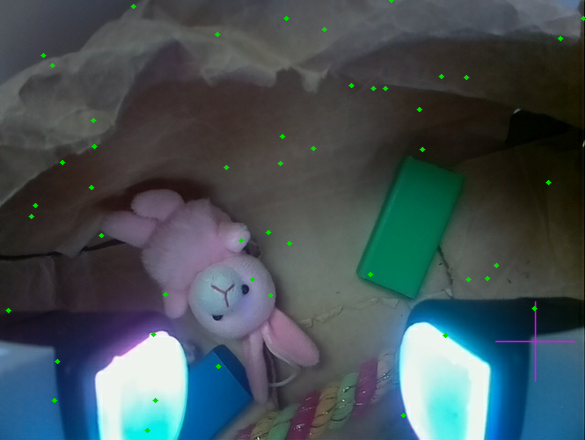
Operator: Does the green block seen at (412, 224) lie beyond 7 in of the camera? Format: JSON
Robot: {"answer": false}
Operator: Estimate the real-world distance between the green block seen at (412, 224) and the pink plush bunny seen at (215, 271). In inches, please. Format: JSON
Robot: {"answer_in": 3.5}
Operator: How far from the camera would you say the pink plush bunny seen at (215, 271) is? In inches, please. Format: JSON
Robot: {"answer_in": 4.6}
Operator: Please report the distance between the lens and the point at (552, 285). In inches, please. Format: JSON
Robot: {"answer_in": 5.4}
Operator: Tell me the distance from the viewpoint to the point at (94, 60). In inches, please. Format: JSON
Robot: {"answer_in": 2.0}
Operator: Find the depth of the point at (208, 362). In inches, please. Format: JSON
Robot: {"answer_in": 5.3}
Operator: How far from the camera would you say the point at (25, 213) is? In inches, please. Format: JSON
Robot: {"answer_in": 3.9}
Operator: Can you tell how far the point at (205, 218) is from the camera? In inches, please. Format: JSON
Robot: {"answer_in": 4.9}
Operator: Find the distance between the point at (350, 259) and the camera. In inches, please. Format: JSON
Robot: {"answer_in": 6.0}
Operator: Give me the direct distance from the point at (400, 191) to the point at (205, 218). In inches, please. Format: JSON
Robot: {"answer_in": 3.4}
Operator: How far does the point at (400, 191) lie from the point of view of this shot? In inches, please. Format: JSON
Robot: {"answer_in": 5.3}
